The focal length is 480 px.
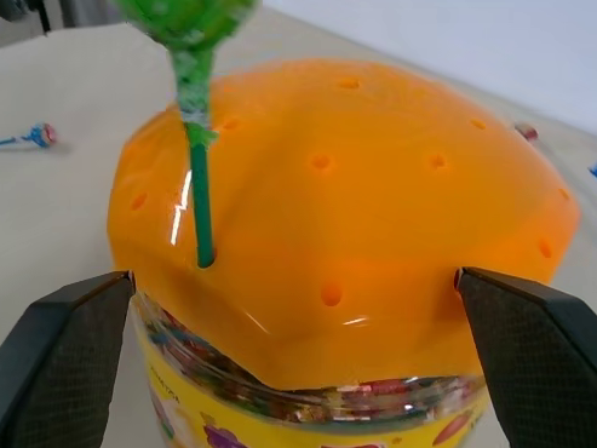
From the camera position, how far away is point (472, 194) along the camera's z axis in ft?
0.368

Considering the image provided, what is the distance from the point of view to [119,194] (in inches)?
4.53

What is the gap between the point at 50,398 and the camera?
62 mm

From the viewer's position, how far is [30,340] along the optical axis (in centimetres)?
6.5

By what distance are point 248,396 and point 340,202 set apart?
4.8 cm

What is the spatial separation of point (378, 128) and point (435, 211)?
0.089ft

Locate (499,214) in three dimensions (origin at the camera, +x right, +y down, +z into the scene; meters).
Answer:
(0.046, -0.002, 0.111)

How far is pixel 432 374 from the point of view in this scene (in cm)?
10.4

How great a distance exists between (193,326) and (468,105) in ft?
0.327

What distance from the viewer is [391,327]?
0.314ft

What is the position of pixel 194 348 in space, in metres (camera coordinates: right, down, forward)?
(-0.024, 0.028, 0.107)

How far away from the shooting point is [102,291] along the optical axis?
0.278 feet

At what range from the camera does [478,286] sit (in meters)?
0.091

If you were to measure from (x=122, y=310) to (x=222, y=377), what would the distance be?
1.19 inches

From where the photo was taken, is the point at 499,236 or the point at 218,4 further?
the point at 499,236

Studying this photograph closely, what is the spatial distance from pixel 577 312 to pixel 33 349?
80 millimetres

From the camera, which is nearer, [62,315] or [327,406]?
[62,315]

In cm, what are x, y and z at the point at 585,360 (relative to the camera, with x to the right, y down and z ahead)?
(3.9, 1.9, 6.5)

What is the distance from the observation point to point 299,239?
3.80 inches

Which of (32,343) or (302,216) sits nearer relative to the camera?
(32,343)

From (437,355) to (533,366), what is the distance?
28mm
